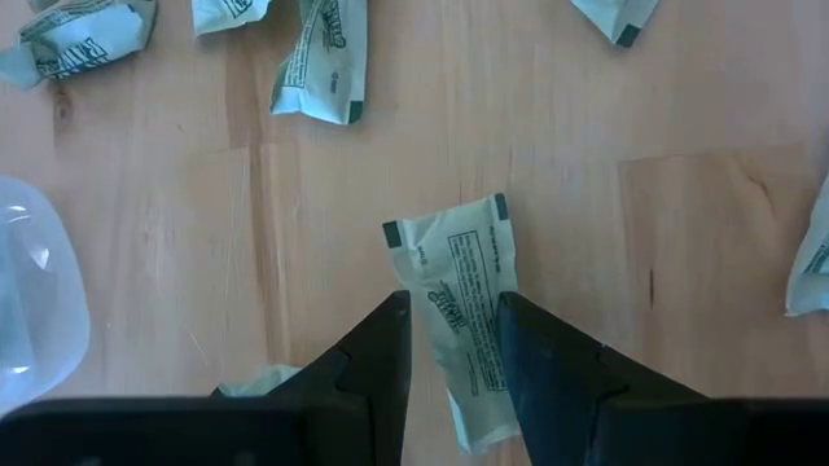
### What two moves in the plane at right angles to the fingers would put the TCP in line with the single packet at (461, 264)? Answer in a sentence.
I'd say 0.2 centimetres to the right and 1.0 centimetres up.

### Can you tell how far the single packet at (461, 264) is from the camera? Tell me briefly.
Somewhere near 11.3 centimetres.

